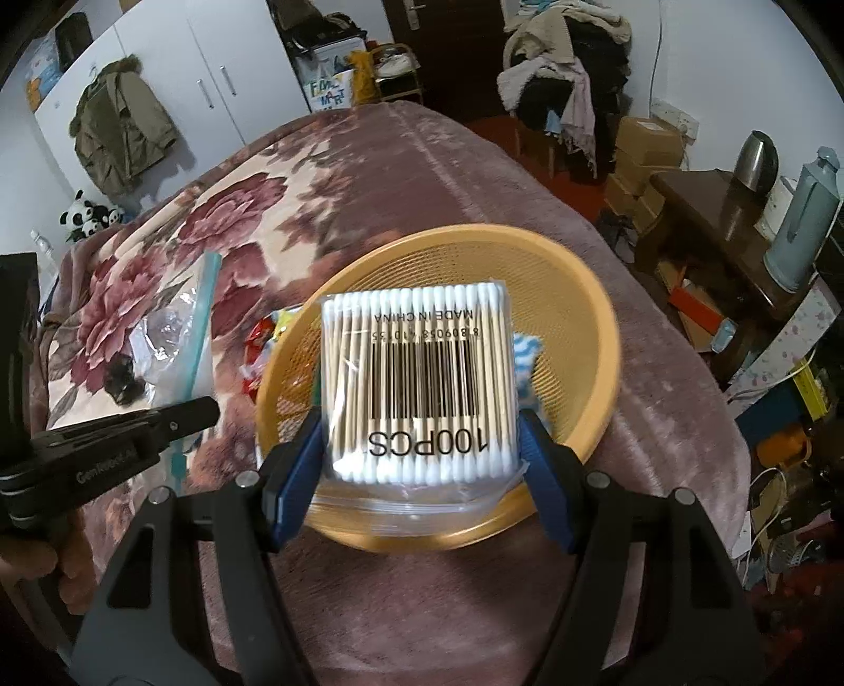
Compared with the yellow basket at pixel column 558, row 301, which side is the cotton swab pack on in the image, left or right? left
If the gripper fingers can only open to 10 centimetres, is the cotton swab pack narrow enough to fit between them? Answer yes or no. yes
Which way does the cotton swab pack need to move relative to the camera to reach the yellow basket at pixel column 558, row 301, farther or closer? farther
